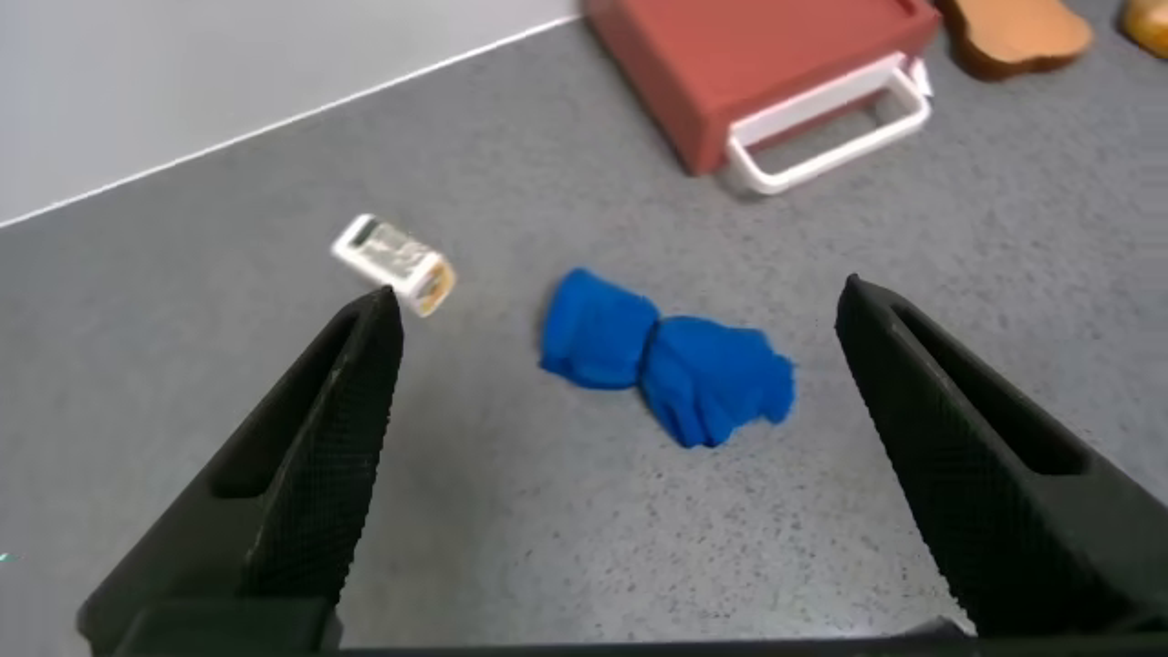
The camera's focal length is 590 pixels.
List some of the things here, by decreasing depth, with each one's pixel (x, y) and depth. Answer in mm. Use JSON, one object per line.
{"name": "red box with handle", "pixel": [701, 70], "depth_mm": 426}
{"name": "small white box", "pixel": [418, 274], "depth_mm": 418}
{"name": "blue cloth", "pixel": [703, 380], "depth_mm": 366}

